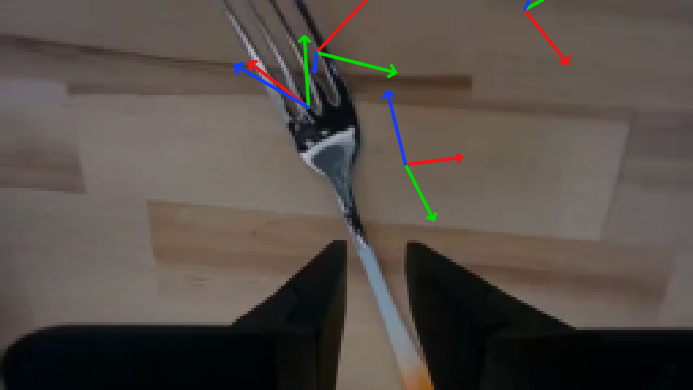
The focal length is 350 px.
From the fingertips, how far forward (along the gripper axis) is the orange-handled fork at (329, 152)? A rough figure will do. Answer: Approx. 3 cm
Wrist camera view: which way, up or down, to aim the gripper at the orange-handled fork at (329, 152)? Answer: Up
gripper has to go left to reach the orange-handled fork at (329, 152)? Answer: Yes
